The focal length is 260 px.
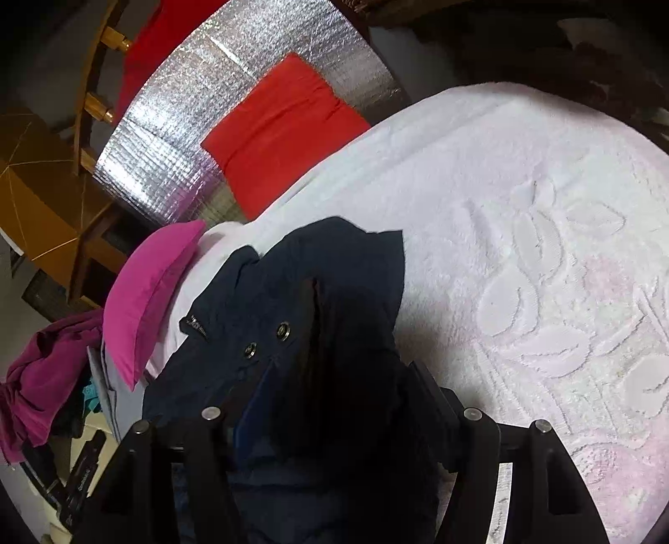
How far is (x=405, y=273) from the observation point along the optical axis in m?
0.211

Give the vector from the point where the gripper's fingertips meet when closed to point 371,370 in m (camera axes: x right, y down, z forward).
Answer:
(0.017, 0.006, 0.009)

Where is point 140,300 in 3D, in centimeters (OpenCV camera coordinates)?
(-40.1, 1.3, 40.7)

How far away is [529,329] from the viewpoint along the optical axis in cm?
12.7

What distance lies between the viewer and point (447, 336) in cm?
16.1

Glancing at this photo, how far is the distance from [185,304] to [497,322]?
54.4 cm

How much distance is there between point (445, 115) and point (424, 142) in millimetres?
88

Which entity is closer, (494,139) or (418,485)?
(418,485)

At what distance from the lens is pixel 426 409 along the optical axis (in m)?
0.085

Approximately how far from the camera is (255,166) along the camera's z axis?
57.8 cm

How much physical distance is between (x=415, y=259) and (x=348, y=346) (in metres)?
0.103

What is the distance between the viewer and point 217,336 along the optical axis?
0.317m

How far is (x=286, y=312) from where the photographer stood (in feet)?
0.638

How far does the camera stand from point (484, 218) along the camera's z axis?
0.186 metres

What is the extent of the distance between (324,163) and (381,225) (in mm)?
288

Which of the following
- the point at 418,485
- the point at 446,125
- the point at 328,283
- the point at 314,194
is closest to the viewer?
the point at 418,485

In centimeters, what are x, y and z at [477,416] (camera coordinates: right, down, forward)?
(4.7, 4.1, 7.0)

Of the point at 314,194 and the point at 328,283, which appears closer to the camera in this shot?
the point at 328,283

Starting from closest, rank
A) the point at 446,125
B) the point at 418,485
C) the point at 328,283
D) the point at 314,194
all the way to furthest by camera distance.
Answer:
the point at 418,485, the point at 328,283, the point at 446,125, the point at 314,194

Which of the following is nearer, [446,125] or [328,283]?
[328,283]

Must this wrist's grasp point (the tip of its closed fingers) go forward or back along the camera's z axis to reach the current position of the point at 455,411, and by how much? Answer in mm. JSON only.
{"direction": "back", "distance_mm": 50}

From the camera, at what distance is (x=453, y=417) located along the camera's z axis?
72mm

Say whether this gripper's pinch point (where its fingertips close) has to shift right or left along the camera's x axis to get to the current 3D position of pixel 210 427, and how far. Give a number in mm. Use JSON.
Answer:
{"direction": "left", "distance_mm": 40}

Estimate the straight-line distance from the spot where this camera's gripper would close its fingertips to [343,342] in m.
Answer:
0.029

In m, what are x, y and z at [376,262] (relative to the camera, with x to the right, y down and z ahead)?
(0.028, -0.024, 0.192)

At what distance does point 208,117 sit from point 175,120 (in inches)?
4.60

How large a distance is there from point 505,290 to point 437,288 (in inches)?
2.07
